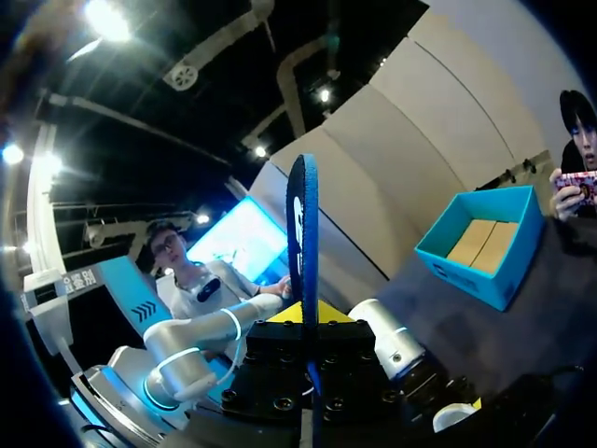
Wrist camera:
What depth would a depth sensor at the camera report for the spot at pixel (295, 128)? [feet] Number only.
16
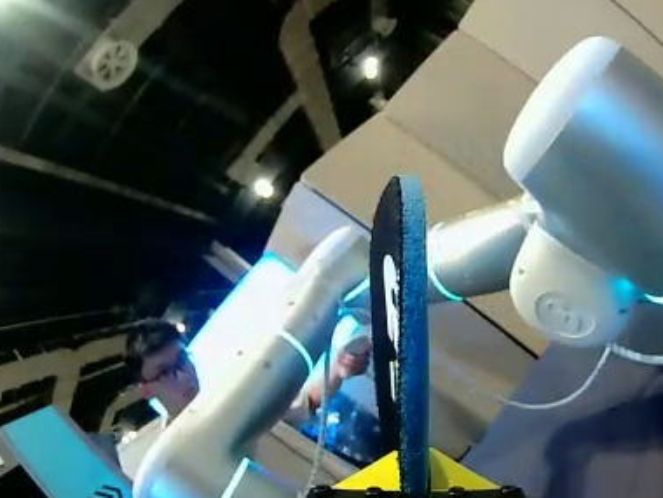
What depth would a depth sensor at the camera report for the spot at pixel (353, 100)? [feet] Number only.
18
